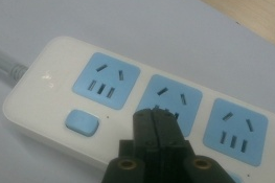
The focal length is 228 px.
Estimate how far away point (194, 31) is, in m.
0.21
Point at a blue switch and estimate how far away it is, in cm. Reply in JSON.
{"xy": [82, 123], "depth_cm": 13.1}
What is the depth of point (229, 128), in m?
0.14
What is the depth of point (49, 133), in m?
0.13
